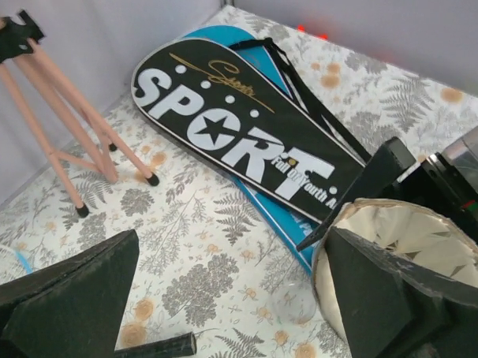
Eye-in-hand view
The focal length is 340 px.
- Scanning upward from the bottom edge of the image, which of the small white feather shuttlecock at (396, 224) or the black-wrapped racket handle at (175, 347) do you hit last? Return JSON.
- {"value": "the small white feather shuttlecock"}
- Keeping the small white feather shuttlecock at (396, 224) visible while masking the black-wrapped racket handle at (175, 347), from which side of the image should a card slide in: left or right? Return JSON.
- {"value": "left"}
- If a radar at the camera scanned the scene, which of the small white feather shuttlecock at (396, 224) or the black-wrapped racket handle at (175, 347) would give the longer echo delay? Return JSON.
- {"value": "the black-wrapped racket handle"}
- Which edge of the black-wrapped racket handle at (175, 347), left or right as the camera sees it, should a person grab to hold it at the end farthest from the gripper? Return JSON.
- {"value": "left"}
